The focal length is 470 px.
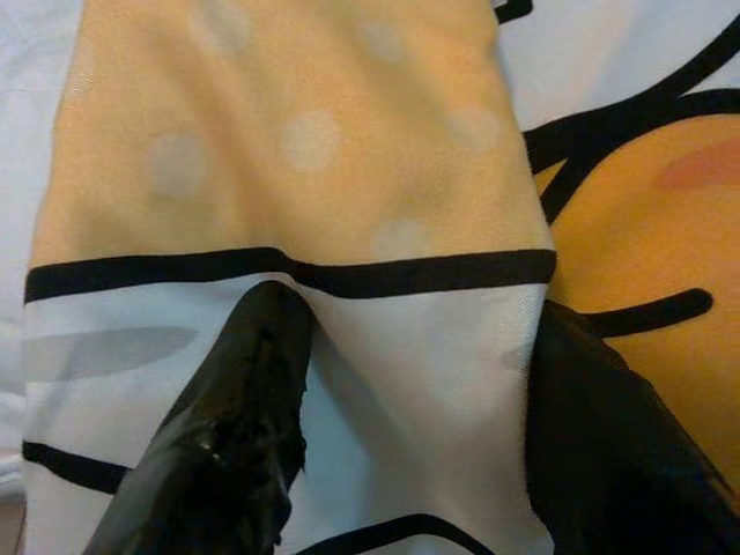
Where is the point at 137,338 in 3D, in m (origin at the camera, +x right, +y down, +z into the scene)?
(-0.046, 0.012, 0.093)

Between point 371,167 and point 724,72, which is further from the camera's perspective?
point 724,72

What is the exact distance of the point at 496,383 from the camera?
0.078 metres

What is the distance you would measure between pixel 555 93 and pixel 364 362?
7.5 centimetres

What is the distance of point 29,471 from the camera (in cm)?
9.7

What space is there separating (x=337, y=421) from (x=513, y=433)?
3.8cm

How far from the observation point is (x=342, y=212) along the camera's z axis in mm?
80

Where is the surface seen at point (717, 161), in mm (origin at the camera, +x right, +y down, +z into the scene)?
(73, -24, 97)

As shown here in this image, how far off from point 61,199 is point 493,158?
0.266 ft

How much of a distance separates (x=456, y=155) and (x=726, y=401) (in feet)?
0.221

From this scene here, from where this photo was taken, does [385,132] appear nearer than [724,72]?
Yes

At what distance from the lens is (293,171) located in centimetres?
8.2

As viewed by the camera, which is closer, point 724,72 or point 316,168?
point 316,168

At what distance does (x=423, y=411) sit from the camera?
84 millimetres

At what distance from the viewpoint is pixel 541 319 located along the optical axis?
3.12 inches

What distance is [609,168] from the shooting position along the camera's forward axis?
10.3 cm

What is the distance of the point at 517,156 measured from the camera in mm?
84

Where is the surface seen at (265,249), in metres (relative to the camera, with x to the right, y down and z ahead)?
(-0.021, -0.005, 0.093)

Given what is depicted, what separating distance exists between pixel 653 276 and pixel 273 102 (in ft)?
0.264

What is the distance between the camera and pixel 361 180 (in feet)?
0.258
